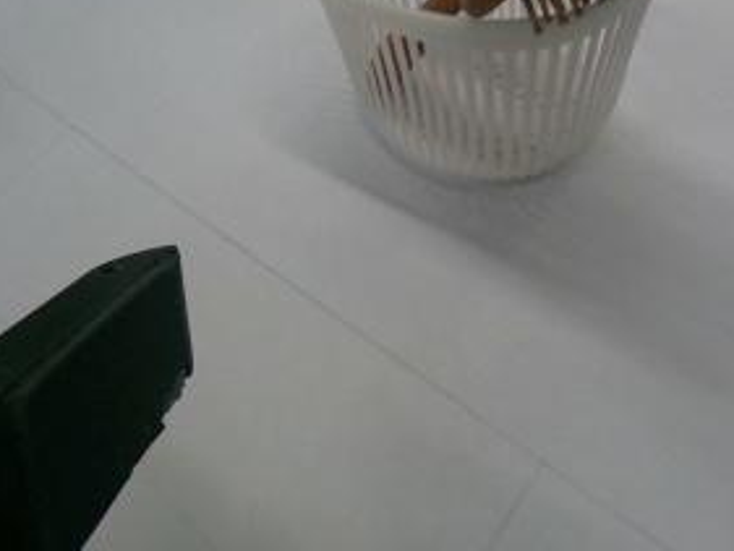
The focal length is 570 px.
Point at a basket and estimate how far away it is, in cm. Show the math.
Location: (489, 97)
Endpoints: (332, 26), (622, 82)
Size in the image = √((622 − 332)² + (82 − 26)²) = 295 px
True size ≈ 11.7 cm
Depth = focal length × true size ÷ size in the image = 570 × 11.7 ÷ 295 = 22.6 cm
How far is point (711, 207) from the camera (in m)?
0.241
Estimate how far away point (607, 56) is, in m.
0.200
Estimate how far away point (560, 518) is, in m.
0.189
